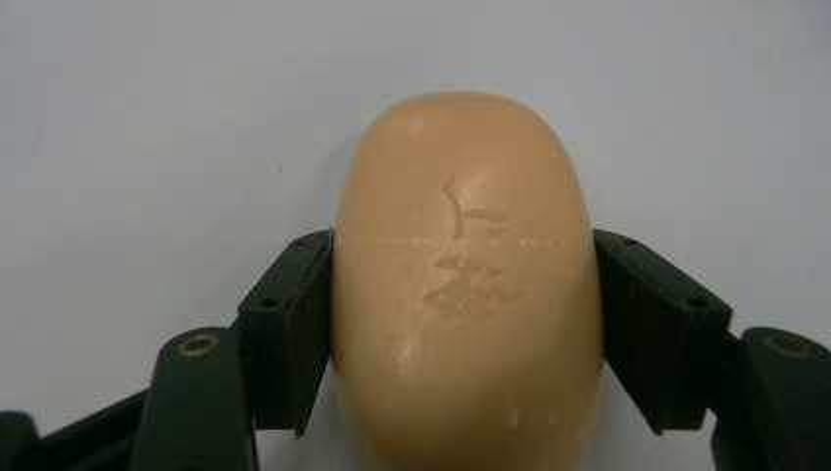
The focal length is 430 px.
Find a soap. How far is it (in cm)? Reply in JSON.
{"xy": [469, 322], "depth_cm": 7.3}
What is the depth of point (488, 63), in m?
0.142
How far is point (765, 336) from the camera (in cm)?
6.4
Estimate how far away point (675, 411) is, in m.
0.069
